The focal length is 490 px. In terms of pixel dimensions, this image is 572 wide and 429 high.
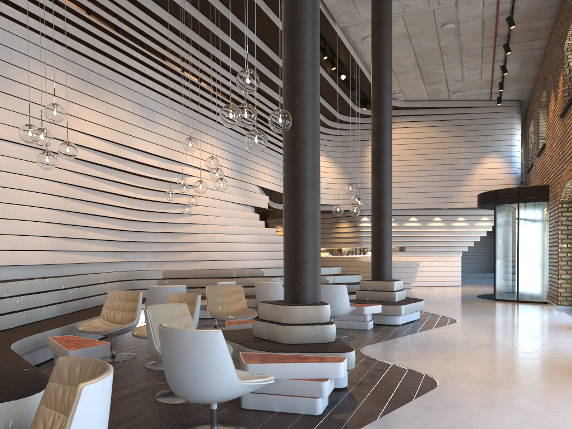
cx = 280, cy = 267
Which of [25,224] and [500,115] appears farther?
[500,115]

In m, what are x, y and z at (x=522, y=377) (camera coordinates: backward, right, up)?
(-4.70, 2.31, -1.05)

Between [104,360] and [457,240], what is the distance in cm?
1478

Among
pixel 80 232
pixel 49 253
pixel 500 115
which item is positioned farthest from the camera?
pixel 500 115

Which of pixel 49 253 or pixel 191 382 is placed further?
pixel 49 253

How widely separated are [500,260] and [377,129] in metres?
5.52

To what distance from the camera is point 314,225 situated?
482 cm

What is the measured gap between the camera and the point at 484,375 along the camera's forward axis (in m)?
4.79

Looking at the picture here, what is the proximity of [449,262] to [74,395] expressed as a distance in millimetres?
17634

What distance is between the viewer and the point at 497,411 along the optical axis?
12.2ft

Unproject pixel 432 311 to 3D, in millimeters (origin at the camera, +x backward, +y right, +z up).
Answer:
(-10047, 3108, -901)

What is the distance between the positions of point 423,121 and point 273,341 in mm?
13705

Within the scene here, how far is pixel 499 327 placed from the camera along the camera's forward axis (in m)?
7.88

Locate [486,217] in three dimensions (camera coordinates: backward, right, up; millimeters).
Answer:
(-17287, 7249, 1763)

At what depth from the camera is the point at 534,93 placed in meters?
14.5

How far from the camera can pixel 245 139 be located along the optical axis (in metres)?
3.58

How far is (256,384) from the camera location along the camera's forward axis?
3039mm

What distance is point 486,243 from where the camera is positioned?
3158 cm

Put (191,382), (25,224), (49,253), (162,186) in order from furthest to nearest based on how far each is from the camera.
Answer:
(162,186) → (49,253) → (25,224) → (191,382)

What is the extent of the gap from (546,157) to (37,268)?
11.4 metres

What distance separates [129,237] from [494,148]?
12.6 meters

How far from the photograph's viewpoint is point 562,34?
9709 millimetres
